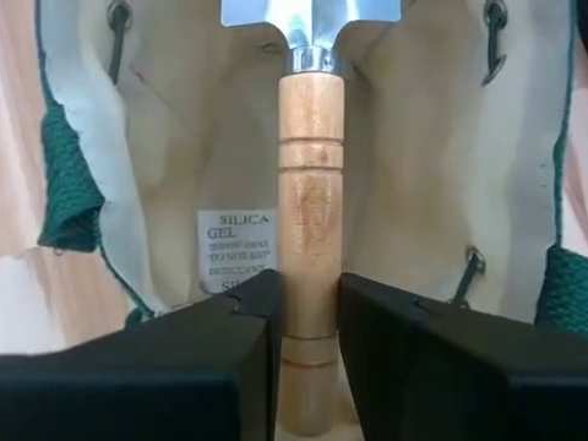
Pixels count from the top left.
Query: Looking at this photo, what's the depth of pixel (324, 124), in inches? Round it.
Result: approximately 4 in
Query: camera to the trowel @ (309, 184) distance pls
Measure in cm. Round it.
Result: approximately 10 cm
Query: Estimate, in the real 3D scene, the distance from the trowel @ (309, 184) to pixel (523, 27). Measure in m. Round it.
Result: approximately 0.08 m
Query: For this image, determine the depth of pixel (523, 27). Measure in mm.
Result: approximately 113 mm
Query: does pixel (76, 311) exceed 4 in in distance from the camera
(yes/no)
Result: yes
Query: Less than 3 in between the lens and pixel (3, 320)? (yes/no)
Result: no
